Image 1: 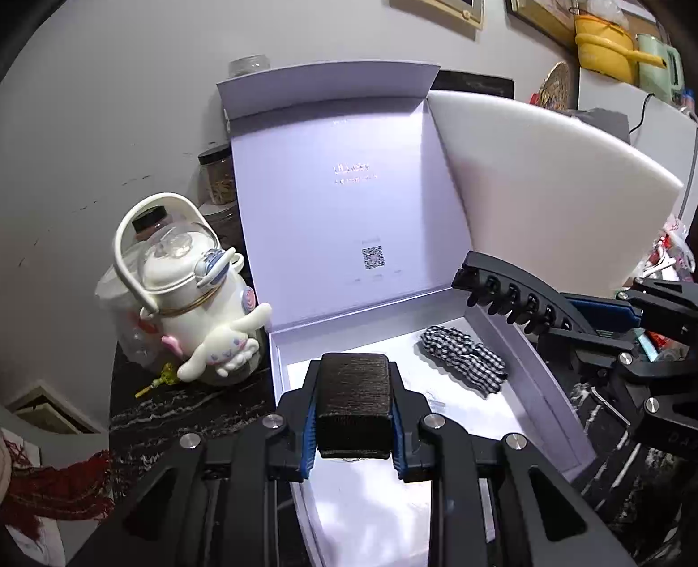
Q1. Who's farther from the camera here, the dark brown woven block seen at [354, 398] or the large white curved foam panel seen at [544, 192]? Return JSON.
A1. {"result": "large white curved foam panel"}

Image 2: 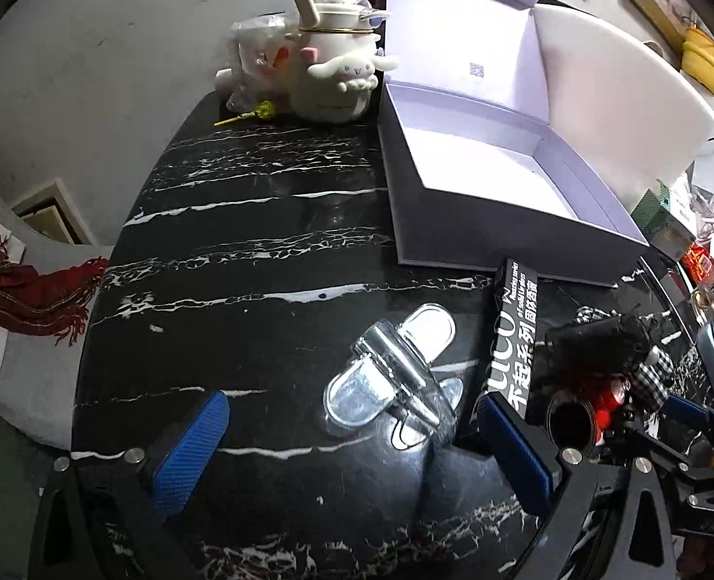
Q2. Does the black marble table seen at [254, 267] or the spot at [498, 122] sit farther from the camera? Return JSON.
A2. {"result": "spot at [498, 122]"}

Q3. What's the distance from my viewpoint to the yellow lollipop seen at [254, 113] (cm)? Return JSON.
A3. {"result_cm": 30.2}

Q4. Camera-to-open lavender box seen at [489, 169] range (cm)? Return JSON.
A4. {"result_cm": 28.2}

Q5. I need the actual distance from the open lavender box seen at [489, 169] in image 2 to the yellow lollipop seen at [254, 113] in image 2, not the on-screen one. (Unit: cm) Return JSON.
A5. {"result_cm": 27.7}

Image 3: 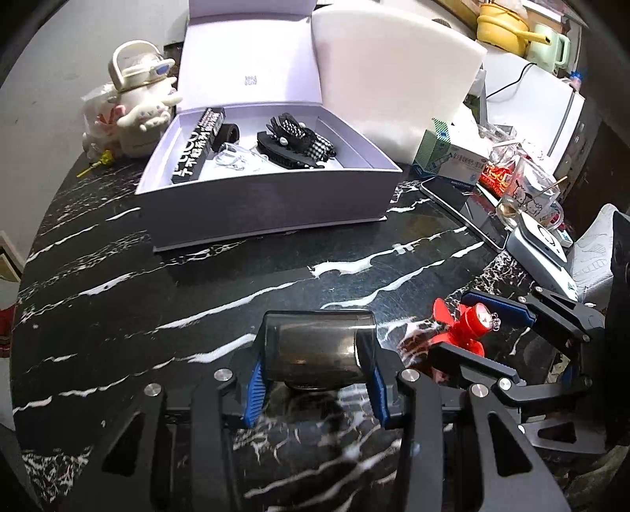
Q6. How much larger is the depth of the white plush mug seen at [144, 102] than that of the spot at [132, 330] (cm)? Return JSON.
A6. {"result_cm": 7.3}

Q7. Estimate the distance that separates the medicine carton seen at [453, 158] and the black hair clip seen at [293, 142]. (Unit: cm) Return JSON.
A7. {"result_cm": 23.8}

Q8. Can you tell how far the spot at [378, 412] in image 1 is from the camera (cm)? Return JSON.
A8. {"result_cm": 8.2}

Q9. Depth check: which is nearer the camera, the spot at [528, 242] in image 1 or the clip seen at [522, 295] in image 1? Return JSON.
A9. {"result": "clip seen at [522, 295] in image 1"}

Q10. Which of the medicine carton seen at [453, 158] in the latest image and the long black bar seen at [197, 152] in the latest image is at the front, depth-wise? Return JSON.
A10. {"result": "long black bar"}

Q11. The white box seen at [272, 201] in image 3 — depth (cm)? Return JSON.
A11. {"result_cm": 18.0}

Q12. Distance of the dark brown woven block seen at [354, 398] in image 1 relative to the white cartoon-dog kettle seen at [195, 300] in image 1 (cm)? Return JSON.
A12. {"result_cm": 15.7}

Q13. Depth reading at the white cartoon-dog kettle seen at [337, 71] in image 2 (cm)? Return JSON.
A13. {"result_cm": 23.7}

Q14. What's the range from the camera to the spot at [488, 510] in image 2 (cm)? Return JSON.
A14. {"result_cm": 10.6}

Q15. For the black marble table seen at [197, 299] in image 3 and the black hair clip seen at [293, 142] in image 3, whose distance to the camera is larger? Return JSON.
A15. {"result": "black hair clip"}

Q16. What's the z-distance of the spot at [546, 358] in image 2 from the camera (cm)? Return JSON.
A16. {"result_cm": 13.2}

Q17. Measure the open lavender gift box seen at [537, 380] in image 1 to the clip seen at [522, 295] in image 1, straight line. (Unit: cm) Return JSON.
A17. {"result_cm": 14.3}

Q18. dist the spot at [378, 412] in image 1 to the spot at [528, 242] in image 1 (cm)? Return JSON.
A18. {"result_cm": 23.4}

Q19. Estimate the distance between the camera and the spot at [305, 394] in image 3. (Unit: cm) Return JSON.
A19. {"result_cm": 12.6}

